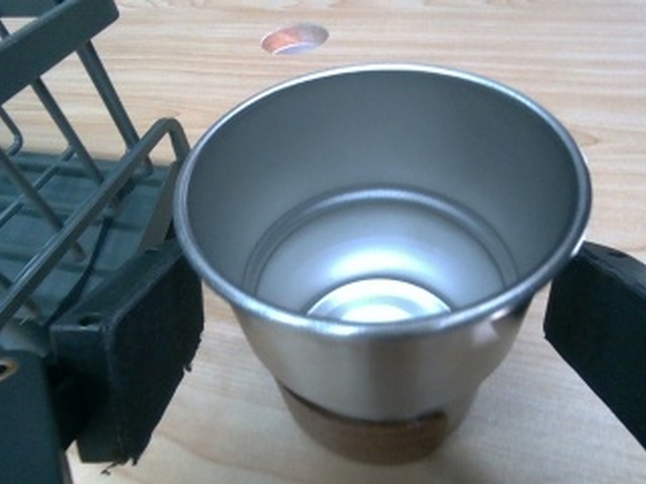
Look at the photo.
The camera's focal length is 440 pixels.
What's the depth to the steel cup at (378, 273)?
13.5 cm
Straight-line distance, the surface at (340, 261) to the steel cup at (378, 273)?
1.3 cm
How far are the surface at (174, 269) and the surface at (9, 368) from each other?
2.8 cm
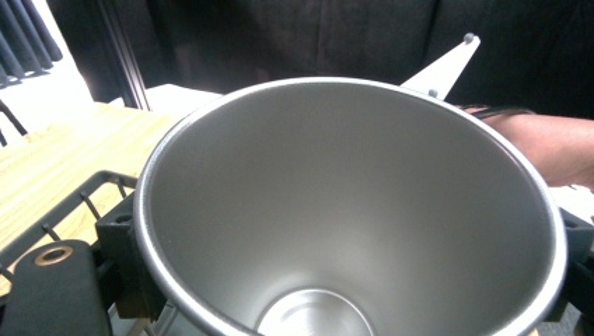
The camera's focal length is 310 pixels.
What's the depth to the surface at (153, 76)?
137.1 cm
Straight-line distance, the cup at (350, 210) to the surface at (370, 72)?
104.8 cm
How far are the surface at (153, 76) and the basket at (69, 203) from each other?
135.9 cm
